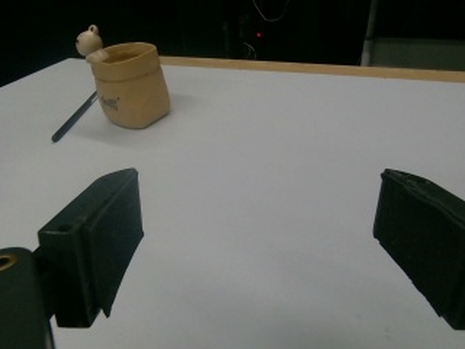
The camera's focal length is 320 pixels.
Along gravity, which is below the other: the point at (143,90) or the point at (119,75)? point at (143,90)
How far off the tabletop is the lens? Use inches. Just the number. 6.4
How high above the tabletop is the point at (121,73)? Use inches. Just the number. 2.5
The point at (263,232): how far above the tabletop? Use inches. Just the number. 0.0
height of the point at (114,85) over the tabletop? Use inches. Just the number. 2.1
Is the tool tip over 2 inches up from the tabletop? Yes.
